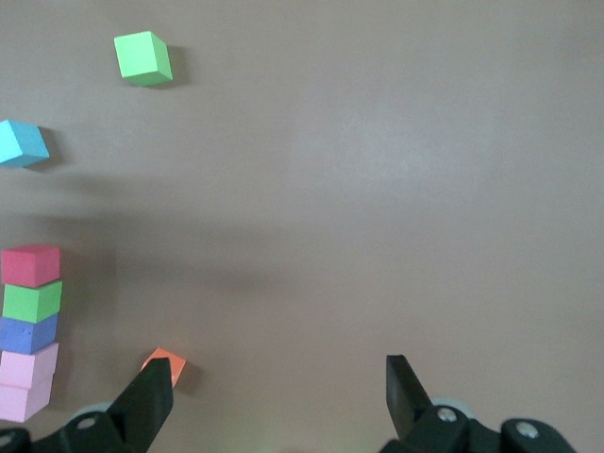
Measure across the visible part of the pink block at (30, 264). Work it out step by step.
Physical size ≈ 7.8 cm
Endpoints: (30, 244), (30, 287)
Size in pixels = 287 − 244 = 43 px
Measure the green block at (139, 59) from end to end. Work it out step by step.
Physical size ≈ 7.8 cm
Endpoints: (119, 63), (167, 54)
Size in pixels = √((167 − 119)² + (63 − 54)²) = 49 px
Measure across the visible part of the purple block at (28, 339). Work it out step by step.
Physical size ≈ 5.8 cm
Endpoints: (28, 321), (29, 353)
Size in pixels = √((29 − 28)² + (353 − 321)²) = 32 px
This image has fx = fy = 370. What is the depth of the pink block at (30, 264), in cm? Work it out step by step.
Distance = focal length × physical size / size in pixels = 370 × 7.8 / 43 = 67.1 cm
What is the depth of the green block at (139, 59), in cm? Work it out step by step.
Distance = focal length × physical size / size in pixels = 370 × 7.8 / 49 = 58.9 cm
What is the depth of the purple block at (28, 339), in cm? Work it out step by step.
Distance = focal length × physical size / size in pixels = 370 × 5.8 / 32 = 67.1 cm
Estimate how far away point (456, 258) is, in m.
0.649
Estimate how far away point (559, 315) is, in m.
0.653
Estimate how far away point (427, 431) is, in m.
0.099
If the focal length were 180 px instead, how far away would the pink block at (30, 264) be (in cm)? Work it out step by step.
Distance = focal length × physical size / size in pixels = 180 × 7.8 / 43 = 32.7 cm
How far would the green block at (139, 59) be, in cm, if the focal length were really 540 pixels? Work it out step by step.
Distance = focal length × physical size / size in pixels = 540 × 7.8 / 49 = 86.0 cm
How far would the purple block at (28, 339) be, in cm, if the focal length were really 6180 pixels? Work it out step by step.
Distance = focal length × physical size / size in pixels = 6180 × 5.8 / 32 = 1120.1 cm
